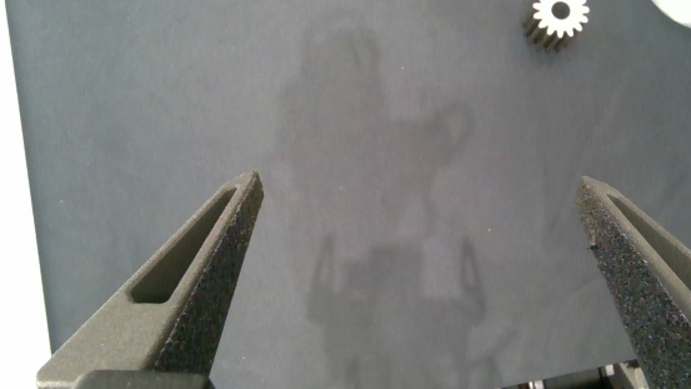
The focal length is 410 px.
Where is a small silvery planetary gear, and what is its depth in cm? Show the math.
Position in the image: (552, 24)
Edge pixels: (534, 5), (578, 31)
Size in the image = √((578 − 534)² + (31 − 5)²) = 51 px
Physical size ≈ 3.9 cm
Depth = focal length × physical size ÷ size in the image = 410 × 3.9 ÷ 51 = 31.4 cm
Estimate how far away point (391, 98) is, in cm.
32.8
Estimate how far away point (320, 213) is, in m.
0.321
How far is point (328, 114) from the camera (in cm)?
32.7
